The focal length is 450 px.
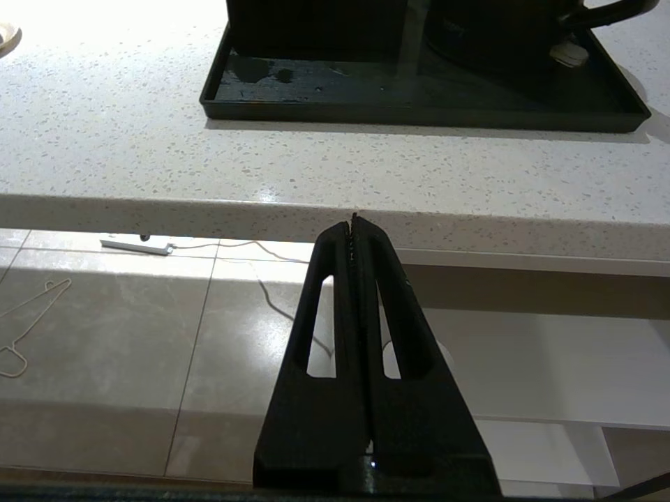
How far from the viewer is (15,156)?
0.294 metres

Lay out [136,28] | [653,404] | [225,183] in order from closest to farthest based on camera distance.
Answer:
[225,183]
[136,28]
[653,404]

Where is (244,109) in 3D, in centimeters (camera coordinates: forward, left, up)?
(31.6, 6.5, 10.1)

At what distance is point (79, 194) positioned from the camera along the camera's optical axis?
0.899ft

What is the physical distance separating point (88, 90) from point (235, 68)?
119 mm

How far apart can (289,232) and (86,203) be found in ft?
0.432

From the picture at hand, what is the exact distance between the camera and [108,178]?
28.3cm

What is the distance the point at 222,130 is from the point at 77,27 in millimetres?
213

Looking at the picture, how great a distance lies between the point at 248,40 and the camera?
397mm

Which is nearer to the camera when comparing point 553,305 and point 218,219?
point 218,219

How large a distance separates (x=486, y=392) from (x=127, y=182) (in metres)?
0.597

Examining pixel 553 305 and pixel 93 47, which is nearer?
pixel 93 47

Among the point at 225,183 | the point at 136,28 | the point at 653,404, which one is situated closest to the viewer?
the point at 225,183

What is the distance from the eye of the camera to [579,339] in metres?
0.728

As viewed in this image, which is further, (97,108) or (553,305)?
(553,305)

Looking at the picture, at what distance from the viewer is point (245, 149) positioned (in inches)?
11.94

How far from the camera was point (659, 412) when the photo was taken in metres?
0.678

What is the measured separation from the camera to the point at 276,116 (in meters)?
0.322

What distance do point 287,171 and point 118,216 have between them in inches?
4.51

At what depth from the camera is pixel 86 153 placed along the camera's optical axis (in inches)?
11.66

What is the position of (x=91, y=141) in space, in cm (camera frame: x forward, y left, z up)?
(30.4, 17.0, 7.6)

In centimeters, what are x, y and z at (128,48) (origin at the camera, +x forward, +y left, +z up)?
(37.5, 17.8, 17.4)

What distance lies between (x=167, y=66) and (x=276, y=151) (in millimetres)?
138
